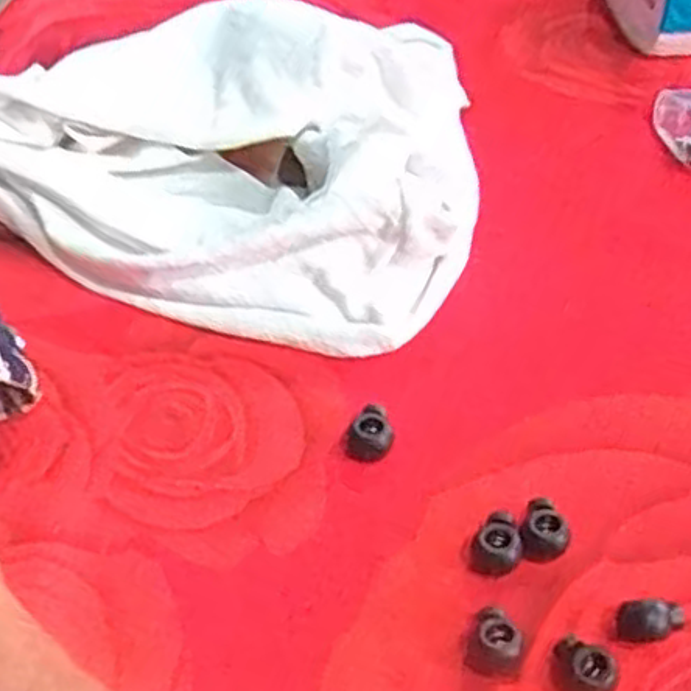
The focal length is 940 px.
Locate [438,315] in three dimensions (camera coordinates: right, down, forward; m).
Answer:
(0.036, -0.011, 0.363)

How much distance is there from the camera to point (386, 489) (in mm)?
306

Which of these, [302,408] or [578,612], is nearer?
[578,612]

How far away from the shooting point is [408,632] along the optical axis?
0.878 feet

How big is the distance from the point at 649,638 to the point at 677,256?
0.181 metres

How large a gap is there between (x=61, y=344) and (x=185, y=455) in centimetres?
6.7

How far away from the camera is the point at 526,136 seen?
1.476ft

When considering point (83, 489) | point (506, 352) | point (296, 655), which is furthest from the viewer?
point (506, 352)

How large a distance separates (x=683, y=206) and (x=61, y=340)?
0.261m

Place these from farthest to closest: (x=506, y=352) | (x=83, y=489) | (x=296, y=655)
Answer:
(x=506, y=352), (x=83, y=489), (x=296, y=655)

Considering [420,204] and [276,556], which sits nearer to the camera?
[276,556]

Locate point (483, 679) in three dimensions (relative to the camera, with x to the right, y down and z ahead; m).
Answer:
(0.038, 0.093, 0.254)

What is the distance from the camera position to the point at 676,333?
0.348 m

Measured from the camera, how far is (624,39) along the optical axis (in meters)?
0.500

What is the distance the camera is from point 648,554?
281 millimetres

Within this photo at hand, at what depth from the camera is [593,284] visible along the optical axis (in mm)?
375

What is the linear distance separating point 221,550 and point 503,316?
0.145 metres

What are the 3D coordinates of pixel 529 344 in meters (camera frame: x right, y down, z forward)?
(0.070, 0.000, 0.352)

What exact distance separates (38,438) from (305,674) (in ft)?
0.403

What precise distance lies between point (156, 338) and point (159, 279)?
0.021m

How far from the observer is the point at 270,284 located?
0.350 meters

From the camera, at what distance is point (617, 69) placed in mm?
480

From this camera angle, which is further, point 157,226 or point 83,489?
point 157,226
